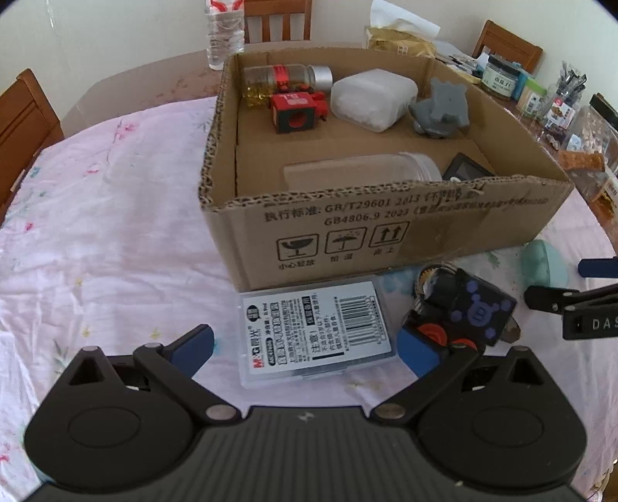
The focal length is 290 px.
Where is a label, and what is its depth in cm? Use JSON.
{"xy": [315, 334], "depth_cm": 15.1}
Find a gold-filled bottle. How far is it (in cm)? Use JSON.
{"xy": [286, 78], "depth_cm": 24.3}
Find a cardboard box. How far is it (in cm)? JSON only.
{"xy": [386, 239], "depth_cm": 14.9}
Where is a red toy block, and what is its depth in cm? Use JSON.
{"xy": [295, 114], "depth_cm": 22.9}
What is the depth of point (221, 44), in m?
0.346
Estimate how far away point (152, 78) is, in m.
0.385
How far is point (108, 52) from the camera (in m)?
0.758
